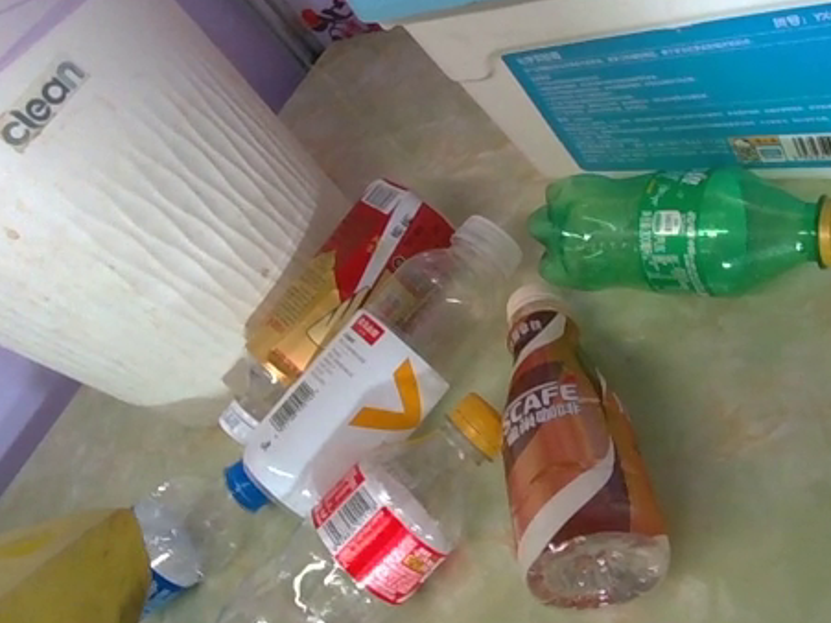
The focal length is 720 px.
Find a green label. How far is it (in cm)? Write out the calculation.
Position in the image: (673, 192)
Opposite edges: (673, 174), (673, 290)
Span in the image = 290 − 174 = 116 px
Physical span ≈ 5.4 cm
Distance = focal length × physical span / span in the image = 720 × 5.4 / 116 = 33.5 cm
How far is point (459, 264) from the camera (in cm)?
41.8
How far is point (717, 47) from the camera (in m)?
0.31
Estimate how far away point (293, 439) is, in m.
0.36
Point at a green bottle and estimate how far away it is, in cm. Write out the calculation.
Position in the image: (706, 233)
Opposite edges: (697, 170), (705, 293)
Span in the image = √((705 − 697)² + (293 − 170)²) = 123 px
Physical span ≈ 5.7 cm
Distance = focal length × physical span / span in the image = 720 × 5.7 / 123 = 33.4 cm
